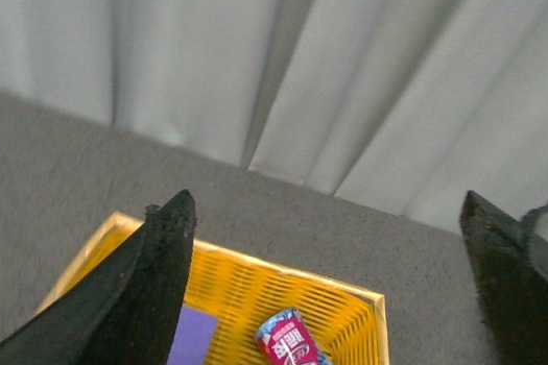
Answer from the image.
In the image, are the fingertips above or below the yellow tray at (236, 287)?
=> above
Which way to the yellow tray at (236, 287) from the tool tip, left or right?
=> left
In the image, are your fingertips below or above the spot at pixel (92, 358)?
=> above
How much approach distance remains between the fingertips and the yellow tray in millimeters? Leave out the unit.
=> 199
